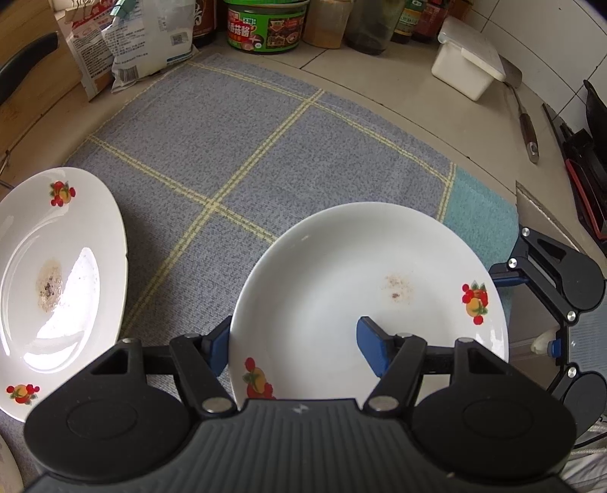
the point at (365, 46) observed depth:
0.312 m.
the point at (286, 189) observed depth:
0.206 m.
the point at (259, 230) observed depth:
0.190 m.
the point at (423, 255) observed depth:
0.175 m.
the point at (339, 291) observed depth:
0.166 m.
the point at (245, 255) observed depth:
0.182 m.
